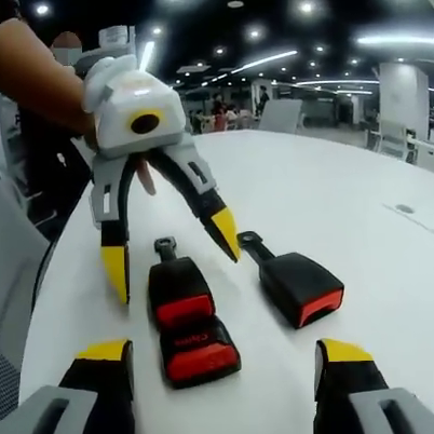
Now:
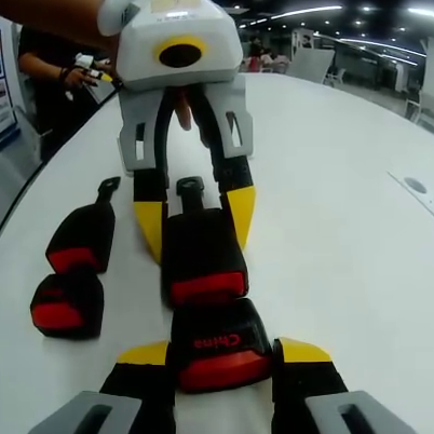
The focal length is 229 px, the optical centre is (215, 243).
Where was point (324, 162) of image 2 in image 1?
[332, 208]
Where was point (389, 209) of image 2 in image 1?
[389, 233]
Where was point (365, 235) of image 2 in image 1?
[382, 254]
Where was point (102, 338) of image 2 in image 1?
[238, 368]
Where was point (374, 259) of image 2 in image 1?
[393, 267]
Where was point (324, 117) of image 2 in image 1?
[312, 168]
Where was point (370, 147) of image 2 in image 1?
[358, 188]
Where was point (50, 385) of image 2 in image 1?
[195, 432]
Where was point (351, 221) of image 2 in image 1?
[370, 247]
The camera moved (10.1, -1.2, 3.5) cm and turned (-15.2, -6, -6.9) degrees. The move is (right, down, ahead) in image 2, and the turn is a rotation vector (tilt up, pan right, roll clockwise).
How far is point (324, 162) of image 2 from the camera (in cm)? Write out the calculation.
In image 1: (332, 208)
Lens distortion: too large to triangulate
Depth ≈ 27.4 cm
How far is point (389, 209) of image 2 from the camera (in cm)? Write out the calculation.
In image 1: (389, 233)
Lens distortion: too large to triangulate
Depth ≈ 20.2 cm
